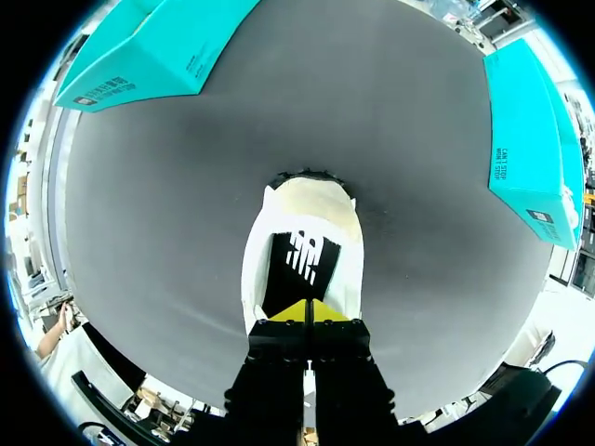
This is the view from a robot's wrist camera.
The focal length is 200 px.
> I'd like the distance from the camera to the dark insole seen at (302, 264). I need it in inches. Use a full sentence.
The dark insole seen at (302, 264) lies at roughly 6.4 inches from the camera.
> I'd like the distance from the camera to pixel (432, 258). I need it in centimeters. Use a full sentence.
The camera sees pixel (432, 258) at a depth of 21.9 centimeters.
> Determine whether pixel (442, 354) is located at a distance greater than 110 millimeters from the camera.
Yep
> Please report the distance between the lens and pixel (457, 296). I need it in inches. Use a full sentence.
Measured from the camera, pixel (457, 296) is 9.2 inches away.
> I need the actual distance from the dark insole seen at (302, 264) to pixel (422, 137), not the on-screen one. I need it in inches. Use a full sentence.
In the real scene, the dark insole seen at (302, 264) and pixel (422, 137) are separated by 7.9 inches, point to point.
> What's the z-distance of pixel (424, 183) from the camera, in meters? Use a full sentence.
In this image, the depth of pixel (424, 183) is roughly 0.199 meters.
